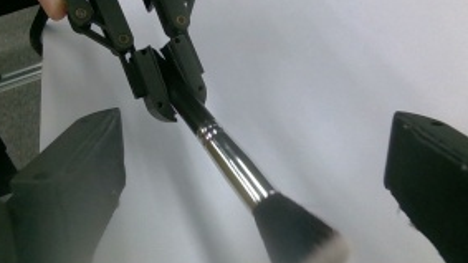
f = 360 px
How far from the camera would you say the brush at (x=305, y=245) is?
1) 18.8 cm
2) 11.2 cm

2

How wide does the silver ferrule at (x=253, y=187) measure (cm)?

1.1 cm

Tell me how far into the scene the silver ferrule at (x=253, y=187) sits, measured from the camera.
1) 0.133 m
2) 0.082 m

1

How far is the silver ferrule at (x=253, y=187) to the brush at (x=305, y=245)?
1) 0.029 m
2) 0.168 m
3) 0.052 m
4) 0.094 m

1

